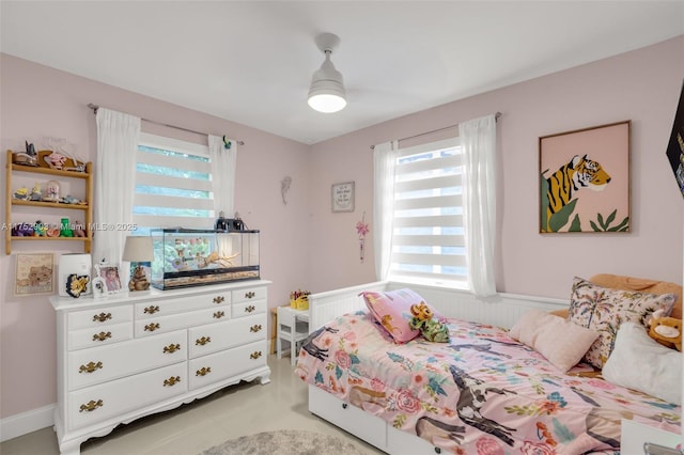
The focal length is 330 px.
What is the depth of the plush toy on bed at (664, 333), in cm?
162.2
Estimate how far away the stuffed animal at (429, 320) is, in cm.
239.5
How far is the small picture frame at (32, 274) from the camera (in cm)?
230.9
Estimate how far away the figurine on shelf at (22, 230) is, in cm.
222.5
